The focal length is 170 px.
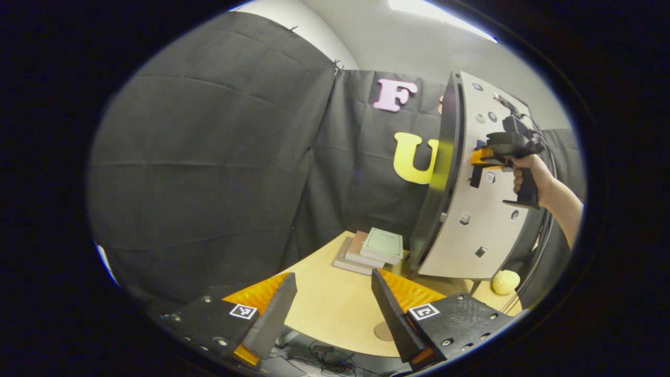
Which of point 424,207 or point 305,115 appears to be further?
point 305,115

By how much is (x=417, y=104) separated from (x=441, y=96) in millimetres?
243

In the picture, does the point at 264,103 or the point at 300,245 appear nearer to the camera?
the point at 264,103

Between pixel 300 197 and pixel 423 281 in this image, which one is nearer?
pixel 423 281

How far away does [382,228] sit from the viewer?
958 mm

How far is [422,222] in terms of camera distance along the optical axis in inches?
24.47

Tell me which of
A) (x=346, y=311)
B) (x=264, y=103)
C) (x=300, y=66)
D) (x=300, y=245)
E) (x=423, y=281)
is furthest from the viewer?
(x=300, y=245)

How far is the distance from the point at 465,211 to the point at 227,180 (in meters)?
0.908

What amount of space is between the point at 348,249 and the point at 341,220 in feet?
1.354

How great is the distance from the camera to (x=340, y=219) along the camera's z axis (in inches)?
41.50

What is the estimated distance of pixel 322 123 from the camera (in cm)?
105.2

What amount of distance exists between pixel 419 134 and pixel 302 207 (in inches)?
36.30

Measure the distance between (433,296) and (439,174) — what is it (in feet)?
1.942

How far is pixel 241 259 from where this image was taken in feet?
2.428

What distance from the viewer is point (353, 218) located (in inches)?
40.46

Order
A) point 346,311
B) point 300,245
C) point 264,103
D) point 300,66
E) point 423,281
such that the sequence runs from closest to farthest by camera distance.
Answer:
point 346,311
point 423,281
point 264,103
point 300,66
point 300,245

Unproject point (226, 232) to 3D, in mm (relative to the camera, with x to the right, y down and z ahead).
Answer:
(-512, 225, 661)

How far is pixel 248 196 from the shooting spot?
2.417ft

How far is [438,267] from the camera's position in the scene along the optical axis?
426 mm

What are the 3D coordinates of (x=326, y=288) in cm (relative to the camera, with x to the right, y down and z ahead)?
(-2.5, 37.5, 47.8)

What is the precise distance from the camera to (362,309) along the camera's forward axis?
0.391 metres

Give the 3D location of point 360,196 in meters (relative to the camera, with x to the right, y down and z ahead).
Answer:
(0.164, 0.036, 0.995)

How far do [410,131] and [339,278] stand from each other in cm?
97.7
